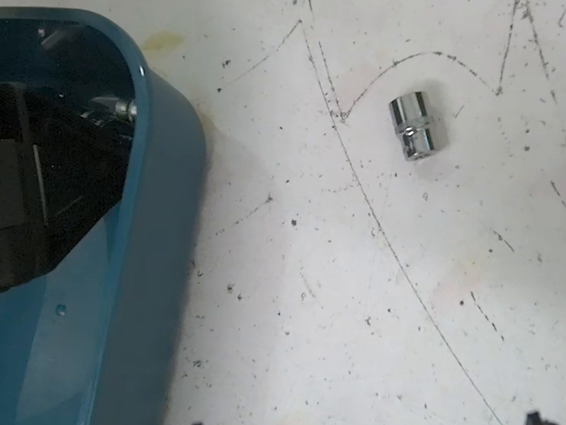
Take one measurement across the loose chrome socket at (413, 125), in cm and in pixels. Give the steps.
Real span ≈ 2.7 cm
Endpoints: (404, 95), (424, 157)
Apparent span = √((424 − 404)² + (157 − 95)²) = 65 px
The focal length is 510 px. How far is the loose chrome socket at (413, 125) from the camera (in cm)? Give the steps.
Depth = focal length × real span / apparent span = 510 × 2.7 / 65 = 21.2 cm
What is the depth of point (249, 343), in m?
0.235
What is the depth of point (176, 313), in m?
0.235
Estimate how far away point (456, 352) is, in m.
0.212
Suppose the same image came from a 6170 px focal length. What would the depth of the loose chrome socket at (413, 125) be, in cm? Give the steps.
Depth = focal length × real span / apparent span = 6170 × 2.7 / 65 = 256.3 cm
